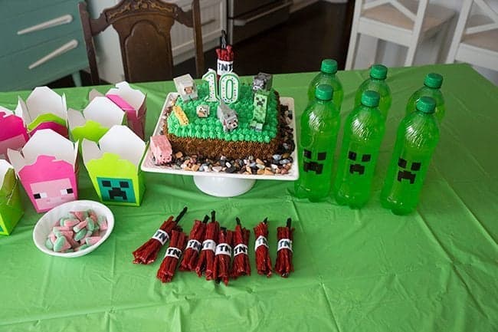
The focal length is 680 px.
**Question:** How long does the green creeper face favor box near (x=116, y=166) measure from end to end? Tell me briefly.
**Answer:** Estimated 12.5 cm.

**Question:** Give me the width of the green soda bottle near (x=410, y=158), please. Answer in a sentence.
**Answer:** I'd say 5.8 cm.

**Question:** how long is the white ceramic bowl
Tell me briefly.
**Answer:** Roughly 12.8 cm.

